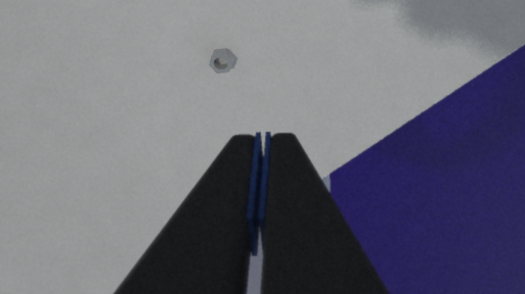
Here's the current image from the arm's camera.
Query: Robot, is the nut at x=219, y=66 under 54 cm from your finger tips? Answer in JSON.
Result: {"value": true}
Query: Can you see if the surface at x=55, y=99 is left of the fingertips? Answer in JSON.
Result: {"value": true}
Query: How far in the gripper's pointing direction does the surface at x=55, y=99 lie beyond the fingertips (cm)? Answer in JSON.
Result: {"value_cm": 21.6}
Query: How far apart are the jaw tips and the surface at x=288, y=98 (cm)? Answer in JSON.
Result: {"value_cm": 24.9}
